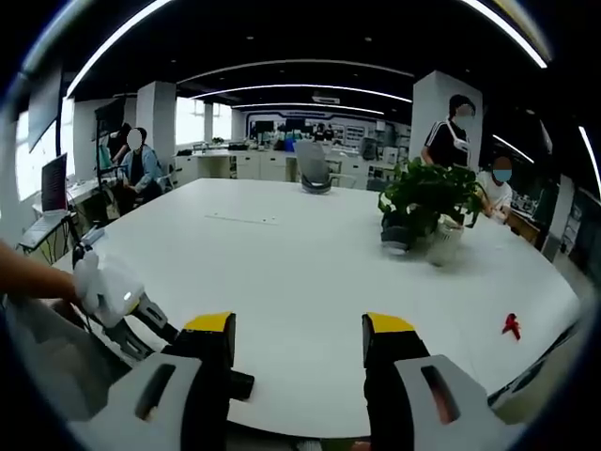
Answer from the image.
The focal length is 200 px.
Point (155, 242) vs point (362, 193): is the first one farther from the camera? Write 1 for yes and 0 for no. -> 0
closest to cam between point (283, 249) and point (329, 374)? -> point (329, 374)
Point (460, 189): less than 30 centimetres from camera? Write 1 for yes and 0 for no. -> 0
